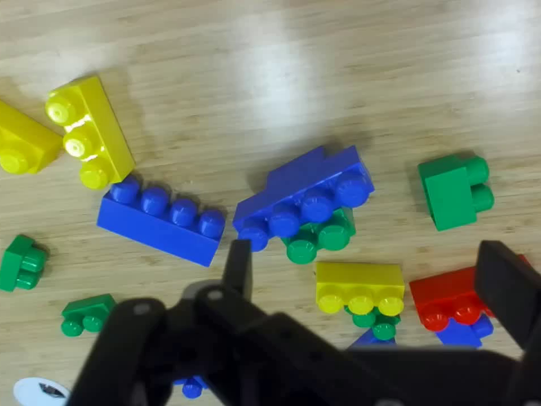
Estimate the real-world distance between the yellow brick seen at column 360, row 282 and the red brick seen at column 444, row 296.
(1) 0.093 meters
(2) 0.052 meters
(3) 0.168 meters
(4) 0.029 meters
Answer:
1
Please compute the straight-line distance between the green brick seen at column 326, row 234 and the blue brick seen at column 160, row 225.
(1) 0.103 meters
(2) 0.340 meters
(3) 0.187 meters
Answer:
3
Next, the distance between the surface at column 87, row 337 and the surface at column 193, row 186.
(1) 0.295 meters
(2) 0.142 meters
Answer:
1
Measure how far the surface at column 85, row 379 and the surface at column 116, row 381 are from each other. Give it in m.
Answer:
0.007 meters
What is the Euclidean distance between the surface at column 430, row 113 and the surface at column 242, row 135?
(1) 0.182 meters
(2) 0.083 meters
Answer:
1
